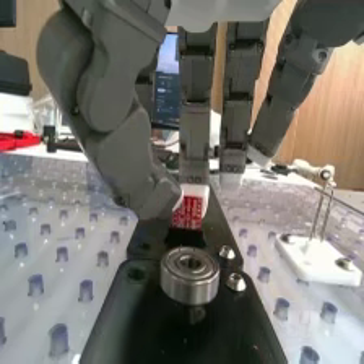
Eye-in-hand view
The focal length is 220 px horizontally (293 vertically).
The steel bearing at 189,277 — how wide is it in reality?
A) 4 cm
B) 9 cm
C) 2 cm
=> C
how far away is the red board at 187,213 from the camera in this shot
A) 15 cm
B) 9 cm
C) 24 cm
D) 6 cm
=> A
